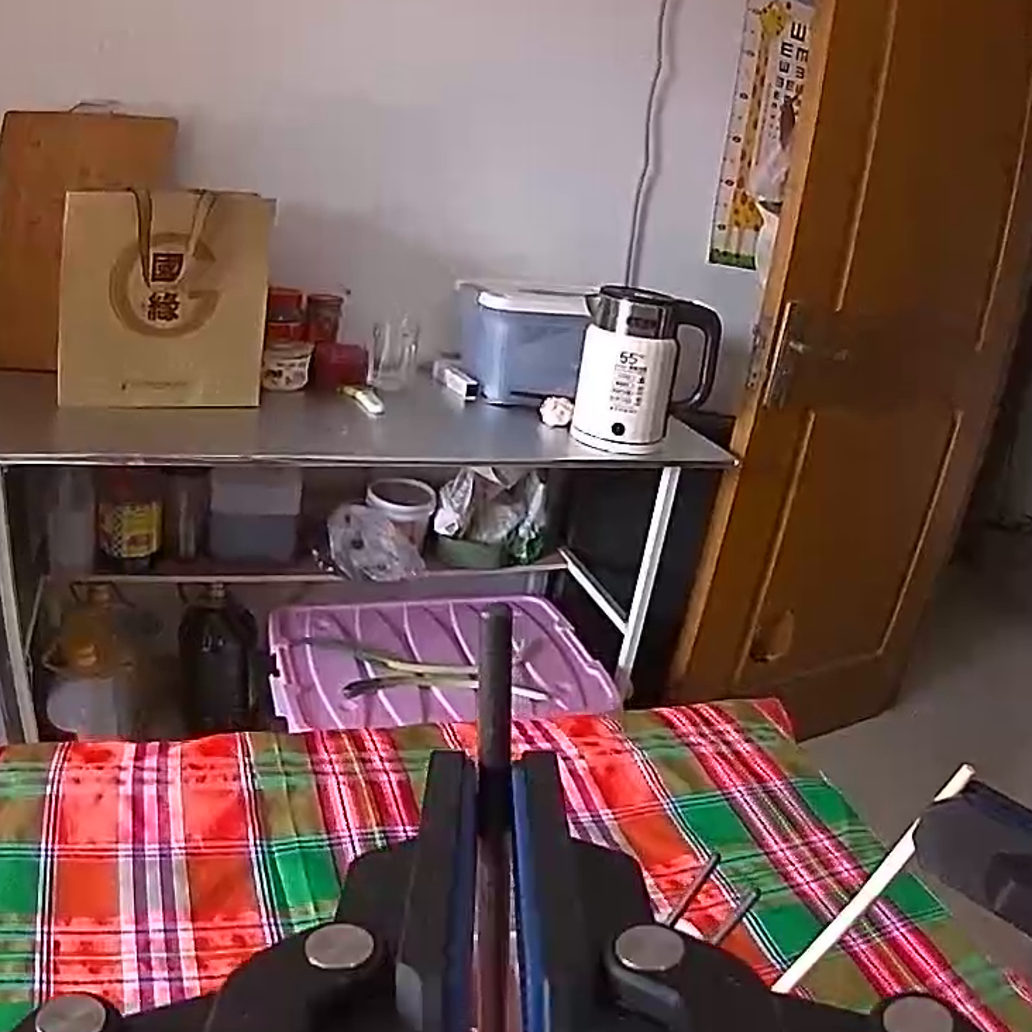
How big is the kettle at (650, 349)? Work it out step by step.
Actual size: about 23.6 cm
Opposite edges: (635, 448), (659, 294)
Apparent size = sqrt((659 - 635)^2 + (448 - 294)^2) = 156 px
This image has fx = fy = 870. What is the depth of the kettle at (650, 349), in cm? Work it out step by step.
Depth = focal length * actual size / apparent size = 870 * 23.6 / 156 = 131.6 cm
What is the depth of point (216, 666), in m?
1.56
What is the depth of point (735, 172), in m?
1.65
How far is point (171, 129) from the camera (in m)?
1.23
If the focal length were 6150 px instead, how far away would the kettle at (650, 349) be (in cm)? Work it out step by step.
Depth = focal length * actual size / apparent size = 6150 * 23.6 / 156 = 930.4 cm
